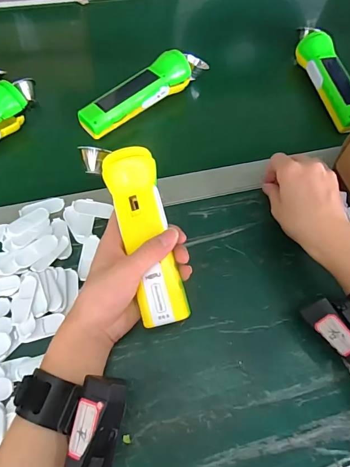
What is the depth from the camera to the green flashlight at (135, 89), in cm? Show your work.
Opposite edges: (85, 131), (195, 56)
Physical size across the line of sight ~ 18.3 cm
Apparent size = sqrt((195 - 85)**2 + (131 - 56)**2) = 133 px
Focal length ~ 350 px
Distance = focal length * physical size / apparent size = 350 * 18.3 / 133 = 48.2 cm
